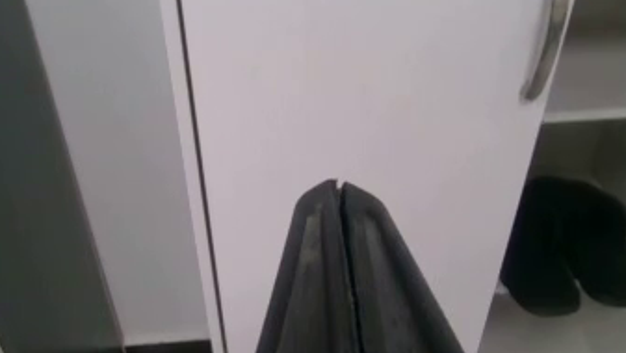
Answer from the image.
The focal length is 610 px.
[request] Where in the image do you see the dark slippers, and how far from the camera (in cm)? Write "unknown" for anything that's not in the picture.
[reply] (573, 244), 64.2 centimeters
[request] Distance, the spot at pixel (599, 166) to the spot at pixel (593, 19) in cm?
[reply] 19.3 centimeters
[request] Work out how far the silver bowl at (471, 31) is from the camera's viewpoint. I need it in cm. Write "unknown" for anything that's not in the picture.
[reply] unknown
